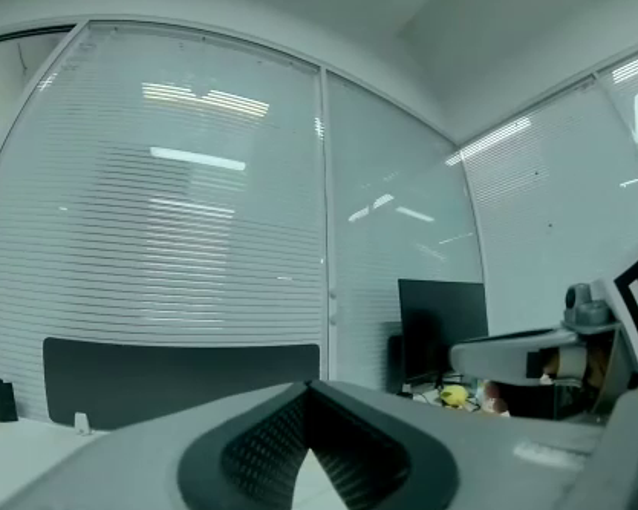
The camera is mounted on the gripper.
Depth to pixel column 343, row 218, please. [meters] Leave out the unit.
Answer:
0.894
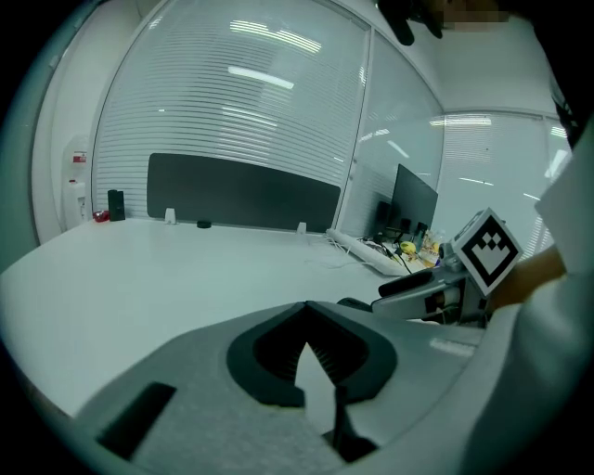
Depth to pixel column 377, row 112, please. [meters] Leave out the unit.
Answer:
0.585
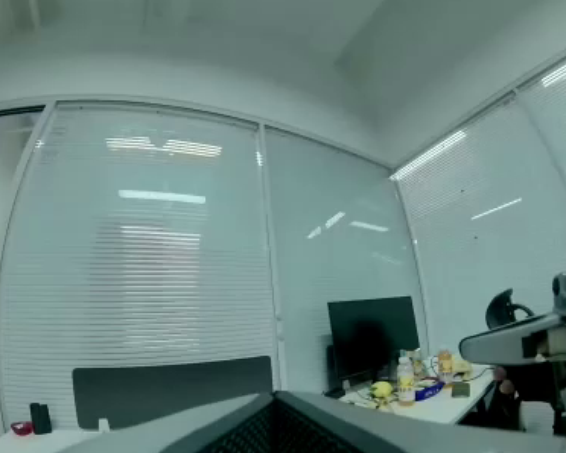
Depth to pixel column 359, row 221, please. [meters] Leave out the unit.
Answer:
1.484
